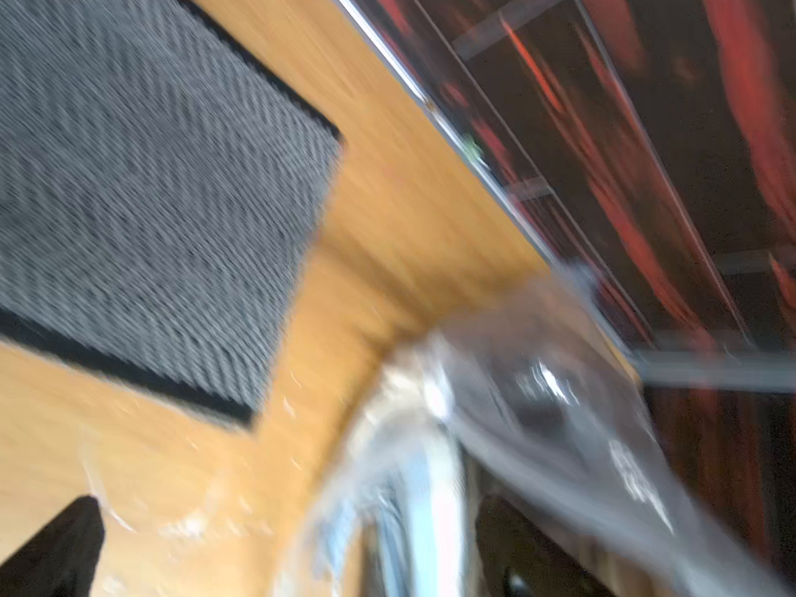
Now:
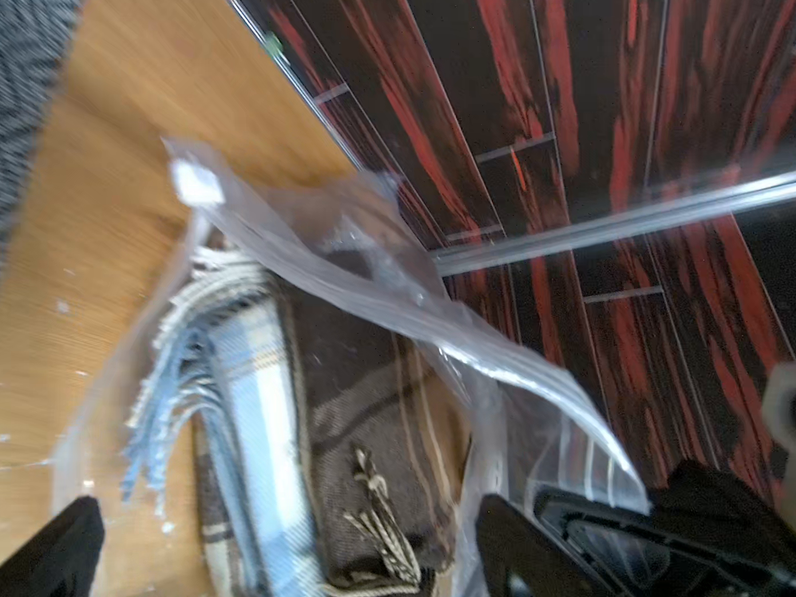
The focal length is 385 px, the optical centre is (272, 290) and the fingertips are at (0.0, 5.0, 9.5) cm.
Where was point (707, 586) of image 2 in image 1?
out of view
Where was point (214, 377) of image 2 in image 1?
[397, 494]
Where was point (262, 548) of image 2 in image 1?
out of view
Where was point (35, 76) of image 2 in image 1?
[301, 248]
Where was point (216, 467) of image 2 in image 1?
[384, 568]
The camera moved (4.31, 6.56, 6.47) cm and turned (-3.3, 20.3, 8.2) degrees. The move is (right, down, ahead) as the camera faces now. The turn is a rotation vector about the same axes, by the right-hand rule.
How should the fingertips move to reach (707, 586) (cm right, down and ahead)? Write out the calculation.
Same point in image 1: out of view, so can't triangulate
Depth ≈ 15.9 cm
Right of the camera ≈ 18.1 cm
Down from the camera ≈ 11.5 cm
Offset = (right, down, depth) - fingertips = (18.1, 11.5, 15.9) - (0.0, 5.0, 9.5) = (18.1, 6.5, 6.4) cm
Is that point where the fingertips would close? no
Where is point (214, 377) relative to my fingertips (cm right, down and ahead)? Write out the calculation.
Same point in image 1: (397, 494)
Lens distortion: small, but non-square pixels can throw off triangulation
Depth ≈ 25.2 cm
Right of the camera ≈ -3.8 cm
Down from the camera ≈ 5.3 cm
Offset = (right, down, depth) - fingertips = (-3.8, 5.3, 25.2) - (0.0, 5.0, 9.5) = (-3.8, 0.3, 15.7) cm
Is that point where the fingertips would close? no
